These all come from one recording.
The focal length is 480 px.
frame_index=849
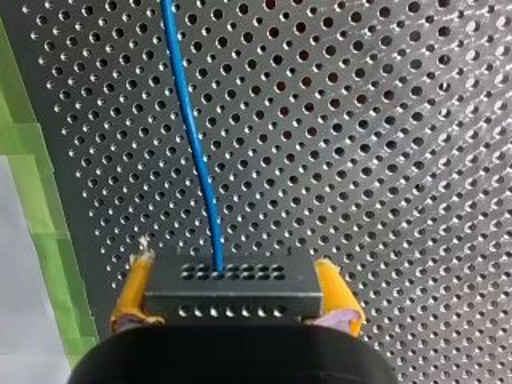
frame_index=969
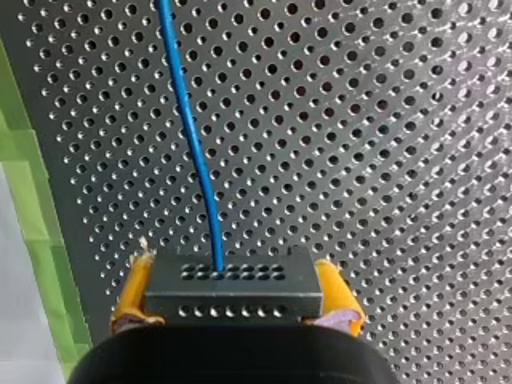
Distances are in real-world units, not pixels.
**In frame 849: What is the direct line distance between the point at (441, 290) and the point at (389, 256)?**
6 centimetres

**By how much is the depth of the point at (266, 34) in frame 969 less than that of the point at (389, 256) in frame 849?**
7 centimetres

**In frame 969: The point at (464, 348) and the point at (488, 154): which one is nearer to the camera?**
The point at (488, 154)

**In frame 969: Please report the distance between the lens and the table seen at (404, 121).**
39 centimetres

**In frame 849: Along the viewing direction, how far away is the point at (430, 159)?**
40 centimetres

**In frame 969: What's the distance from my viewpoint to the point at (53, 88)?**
40 centimetres

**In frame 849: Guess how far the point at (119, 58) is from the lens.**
39 centimetres

